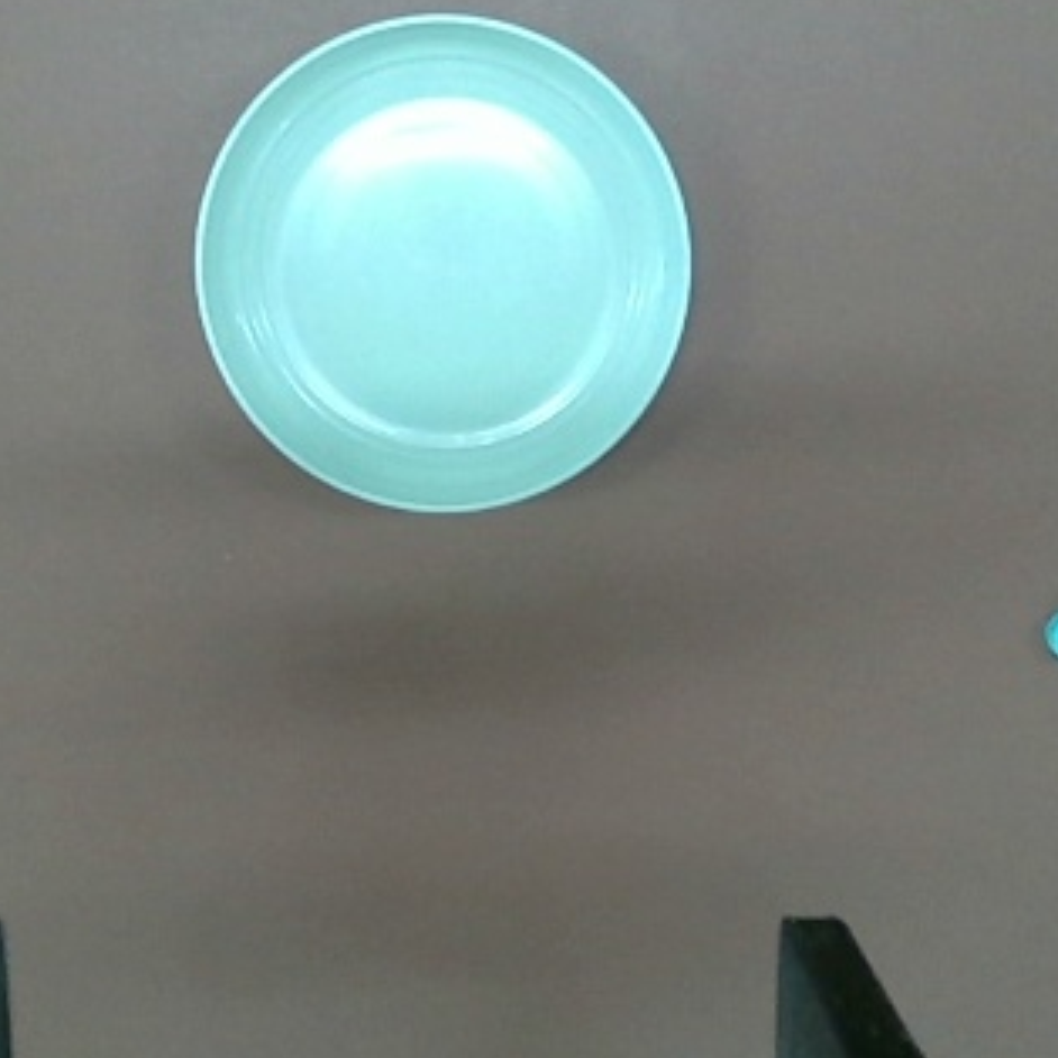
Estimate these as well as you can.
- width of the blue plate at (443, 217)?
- 7.7 inches
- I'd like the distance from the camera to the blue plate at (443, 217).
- 21.0 inches
